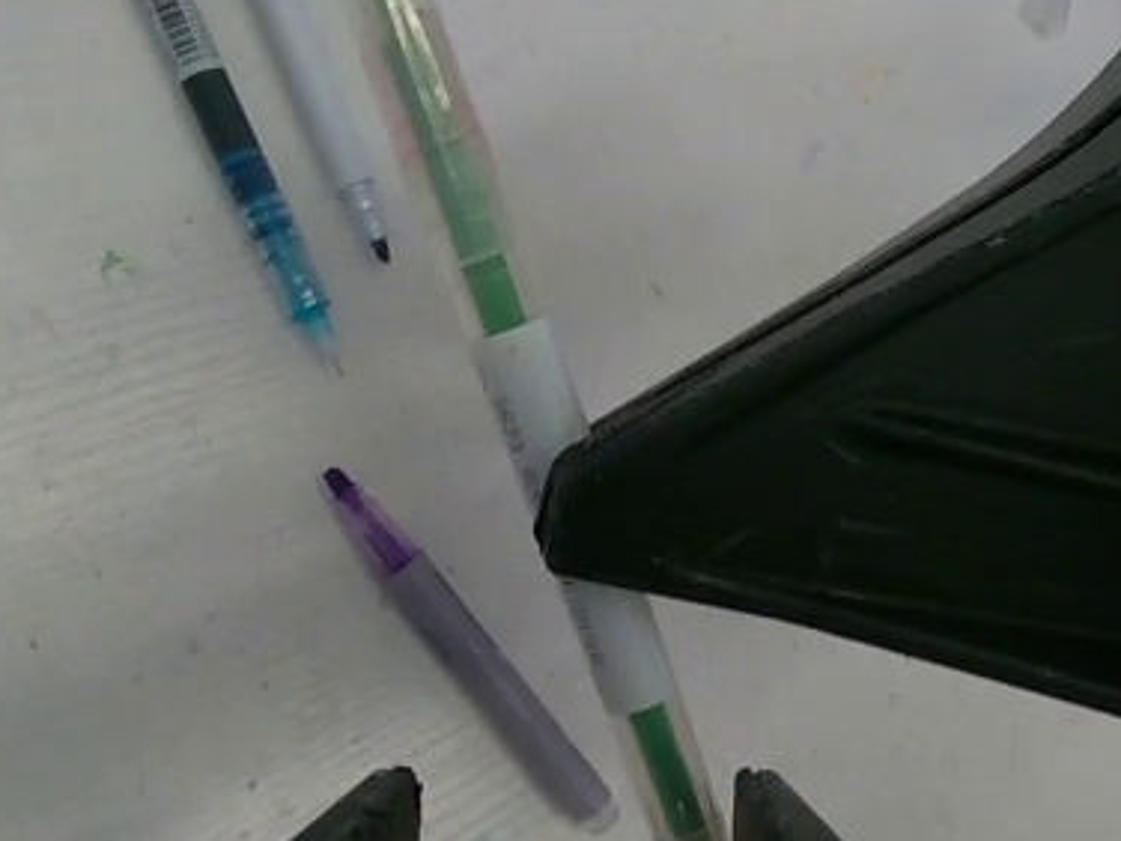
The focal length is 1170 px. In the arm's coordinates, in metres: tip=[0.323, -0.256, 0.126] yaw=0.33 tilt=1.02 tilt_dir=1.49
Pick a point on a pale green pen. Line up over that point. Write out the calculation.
Pale green pen: at (663, 753)
Going straight down, the gripper lands at: (302, 732)
Gap right in the picture ~ 0.005 m
Gap up in the picture ~ 0.003 m
Picture right, in the arm's axes = (cos(yaw), sin(yaw)) = (cos(0.33), sin(0.33)) = (0.946, 0.324)
Picture up, in the arm's axes = (-sin(yaw), cos(yaw)) = (-0.324, 0.946)
Move = gap right * picture right + gap up * picture up = 0.005 * (0.946, 0.324) + 0.003 * (-0.324, 0.946) = (0.004, 0.004) m
Target = tip + move = (0.323, -0.256) + (0.004, 0.004) = (0.327, -0.252) m
Distance to move = sqrt(0.004**2 + 0.004**2) = 0.006 m
Already lined up (within 0.02 m)? 0.006 < 0.02, so yes
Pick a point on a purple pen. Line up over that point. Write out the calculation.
Purple pen: at (424, 597)
Going straight down, the gripper lands at: (302, 732)
Gap right in the picture ~ 0.025 m
Gap up in the picture ~ 0.029 m
Picture right, in the arm's axes = (cos(yaw), sin(yaw)) = (cos(0.33), sin(0.33)) = (0.946, 0.324)
Picture up, in the arm's axes = (-sin(yaw), cos(yaw)) = (-0.324, 0.946)
Move = gap right * picture right + gap up * picture up = 0.025 * (0.946, 0.324) + 0.029 * (-0.324, 0.946) = (0.014, 0.036) m
Target = tip + move = (0.323, -0.256) + (0.014, 0.036) = (0.337, -0.220) m
Distance to move = sqrt(0.014**2 + 0.036**2) = 0.039 m
Already lined up (within 0.02 m)? 0.039 >= 0.02, so no
